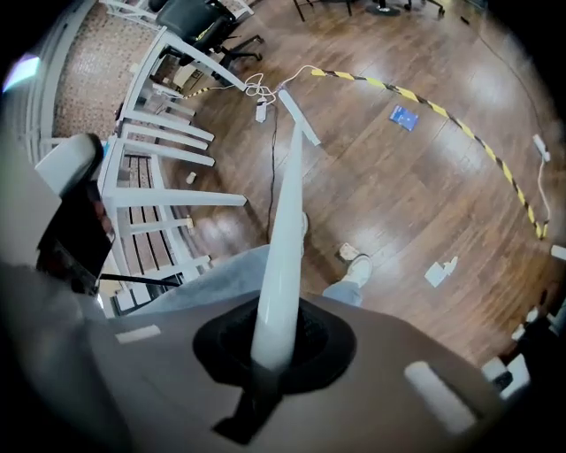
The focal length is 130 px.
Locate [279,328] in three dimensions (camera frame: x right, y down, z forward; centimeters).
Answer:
(-0.1, 6.5, 7.0)

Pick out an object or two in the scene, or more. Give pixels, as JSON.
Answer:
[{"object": "handle", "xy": [287, 204]}]

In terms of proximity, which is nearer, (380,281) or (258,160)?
(380,281)

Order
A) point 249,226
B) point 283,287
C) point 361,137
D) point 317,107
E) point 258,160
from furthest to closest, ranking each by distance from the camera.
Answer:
point 249,226, point 258,160, point 317,107, point 361,137, point 283,287

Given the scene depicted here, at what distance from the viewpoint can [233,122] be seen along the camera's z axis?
86.9cm

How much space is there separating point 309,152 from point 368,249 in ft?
1.836

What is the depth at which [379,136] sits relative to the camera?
1.509 feet

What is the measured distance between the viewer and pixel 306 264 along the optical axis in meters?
0.710

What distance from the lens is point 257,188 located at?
81.5 centimetres

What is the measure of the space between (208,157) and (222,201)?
67.2 cm

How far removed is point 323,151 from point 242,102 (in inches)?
31.81

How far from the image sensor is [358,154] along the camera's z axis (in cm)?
52.2

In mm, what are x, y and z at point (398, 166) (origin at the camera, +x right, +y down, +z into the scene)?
(512, -246, 442)

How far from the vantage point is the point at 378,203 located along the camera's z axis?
507 millimetres

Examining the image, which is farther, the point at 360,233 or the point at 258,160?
the point at 258,160

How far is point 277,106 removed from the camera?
2.244ft

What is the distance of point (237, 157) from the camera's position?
2.880 feet

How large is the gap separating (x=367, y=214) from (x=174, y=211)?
211.0cm
